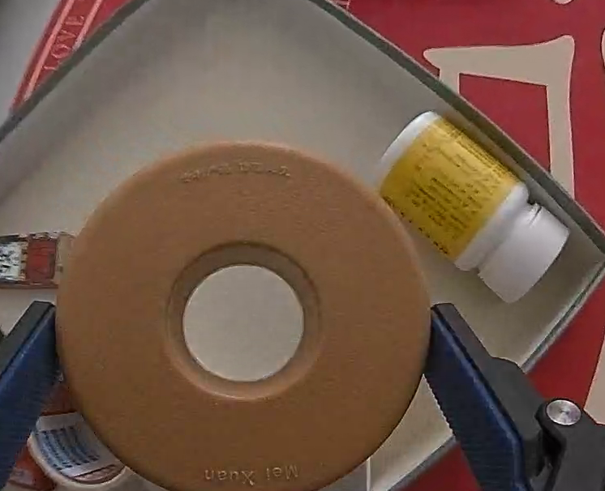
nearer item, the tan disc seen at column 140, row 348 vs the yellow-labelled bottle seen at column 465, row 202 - The tan disc
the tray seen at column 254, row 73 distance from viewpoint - 21cm
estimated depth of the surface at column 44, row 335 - 9cm
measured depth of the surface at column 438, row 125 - 15cm
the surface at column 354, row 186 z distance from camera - 11cm
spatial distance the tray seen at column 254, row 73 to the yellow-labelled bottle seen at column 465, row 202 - 11cm
